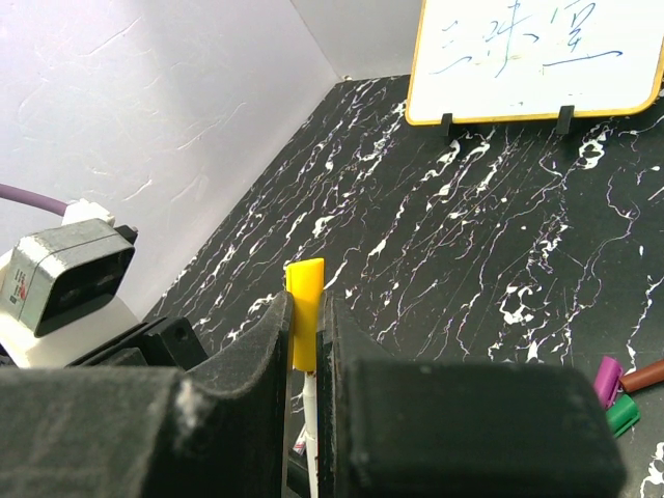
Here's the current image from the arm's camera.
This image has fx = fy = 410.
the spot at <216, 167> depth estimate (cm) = 78.0
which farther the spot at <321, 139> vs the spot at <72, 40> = spot at <321, 139>
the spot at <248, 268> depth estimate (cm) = 64.1
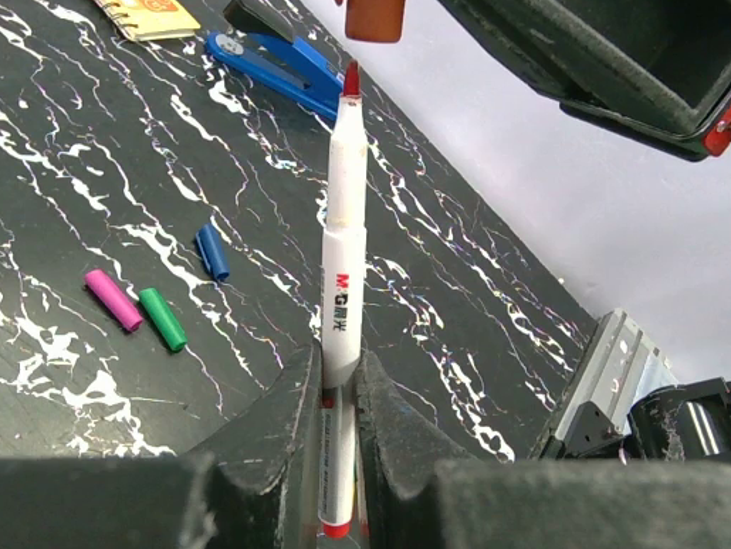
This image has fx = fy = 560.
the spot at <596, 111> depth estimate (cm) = 14.1
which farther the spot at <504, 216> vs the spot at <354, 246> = spot at <504, 216>
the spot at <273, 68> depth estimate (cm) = 55.3
